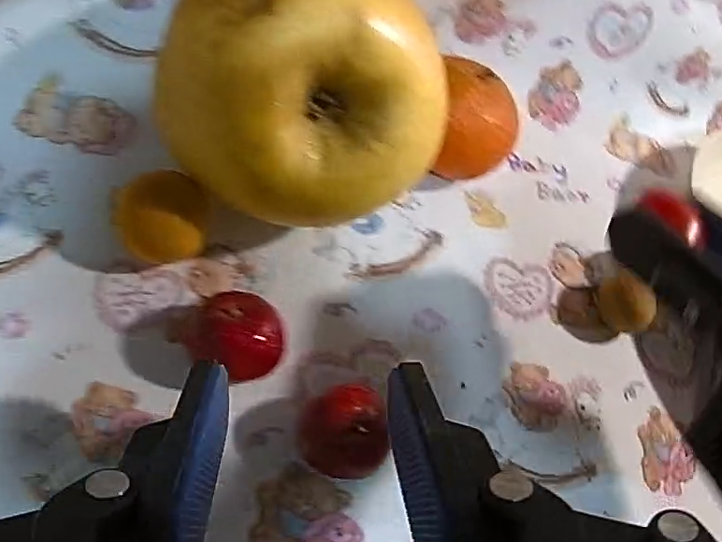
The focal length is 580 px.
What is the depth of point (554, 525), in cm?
6.1
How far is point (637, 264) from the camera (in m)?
0.132
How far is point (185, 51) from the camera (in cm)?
14.1
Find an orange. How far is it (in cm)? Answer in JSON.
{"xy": [483, 108], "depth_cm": 19.6}
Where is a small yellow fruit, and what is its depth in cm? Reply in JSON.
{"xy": [161, 213], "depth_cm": 16.3}
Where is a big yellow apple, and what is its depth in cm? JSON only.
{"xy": [301, 95], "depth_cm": 14.2}
